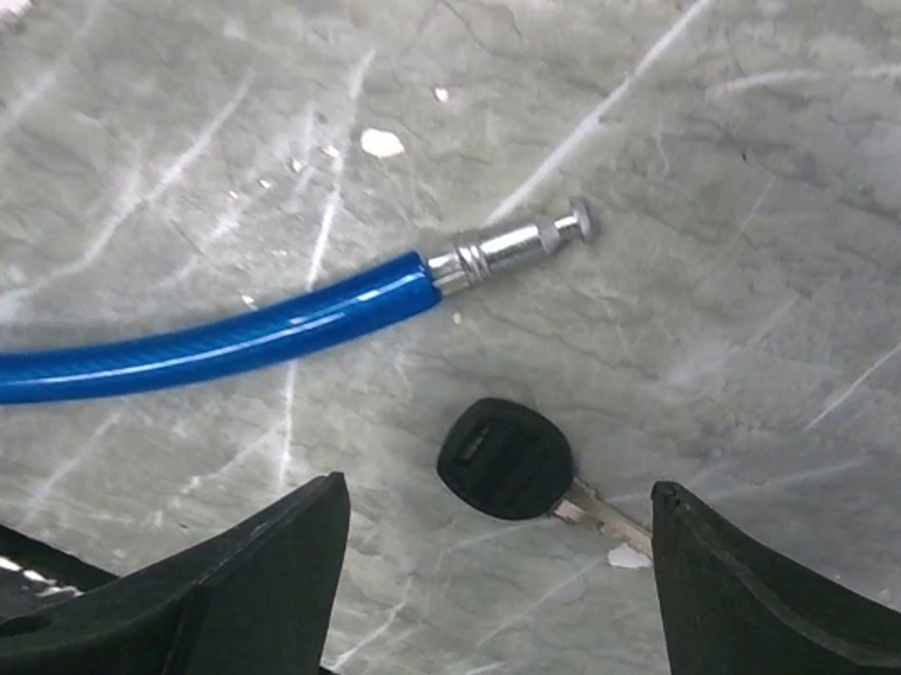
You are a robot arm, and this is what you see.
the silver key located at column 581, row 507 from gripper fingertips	0.028 m
